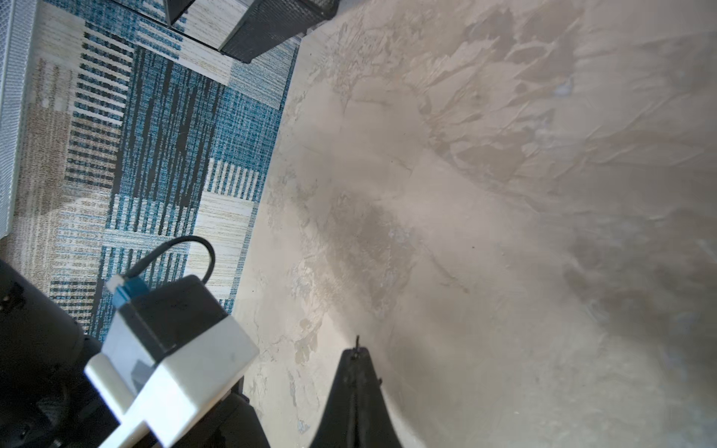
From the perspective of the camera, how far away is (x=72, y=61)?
1.315 ft

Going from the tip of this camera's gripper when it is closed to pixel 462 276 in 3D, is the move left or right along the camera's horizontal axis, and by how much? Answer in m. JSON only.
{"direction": "right", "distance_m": 0.068}

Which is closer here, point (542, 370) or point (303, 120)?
point (542, 370)

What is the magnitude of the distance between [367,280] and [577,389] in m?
0.146

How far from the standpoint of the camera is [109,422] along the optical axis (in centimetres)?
14.5

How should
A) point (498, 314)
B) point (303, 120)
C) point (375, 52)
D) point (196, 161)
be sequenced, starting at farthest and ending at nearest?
point (196, 161) → point (303, 120) → point (375, 52) → point (498, 314)

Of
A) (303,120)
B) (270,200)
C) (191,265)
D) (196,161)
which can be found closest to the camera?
(303,120)

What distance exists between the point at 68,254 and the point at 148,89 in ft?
1.062

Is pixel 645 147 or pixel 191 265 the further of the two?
pixel 191 265

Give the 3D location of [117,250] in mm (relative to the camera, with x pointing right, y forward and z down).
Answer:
(-475, 506, 56)

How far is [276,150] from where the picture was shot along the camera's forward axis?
50.1cm

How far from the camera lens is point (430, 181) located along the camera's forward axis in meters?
0.189

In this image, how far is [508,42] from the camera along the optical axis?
157mm

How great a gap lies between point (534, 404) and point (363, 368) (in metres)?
0.098

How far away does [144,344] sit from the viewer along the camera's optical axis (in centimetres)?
8.5

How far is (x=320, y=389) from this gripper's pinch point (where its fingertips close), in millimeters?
199

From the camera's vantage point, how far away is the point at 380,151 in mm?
240

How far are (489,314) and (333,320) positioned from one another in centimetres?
15.9

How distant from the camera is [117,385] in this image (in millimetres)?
93

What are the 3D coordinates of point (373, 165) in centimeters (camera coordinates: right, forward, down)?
(1.8, 24.6, -5.0)

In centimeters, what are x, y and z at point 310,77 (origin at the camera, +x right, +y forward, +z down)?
(-7.2, 41.6, -22.2)

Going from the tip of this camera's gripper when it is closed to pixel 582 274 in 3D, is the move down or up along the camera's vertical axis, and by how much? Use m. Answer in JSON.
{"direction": "up", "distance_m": 0.028}

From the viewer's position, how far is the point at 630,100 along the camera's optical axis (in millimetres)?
110

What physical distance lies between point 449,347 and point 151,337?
151mm

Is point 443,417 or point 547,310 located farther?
point 443,417

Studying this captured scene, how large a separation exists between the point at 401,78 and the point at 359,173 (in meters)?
0.091

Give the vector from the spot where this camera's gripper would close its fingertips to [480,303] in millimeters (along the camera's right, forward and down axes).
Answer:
(74, 52, -6)
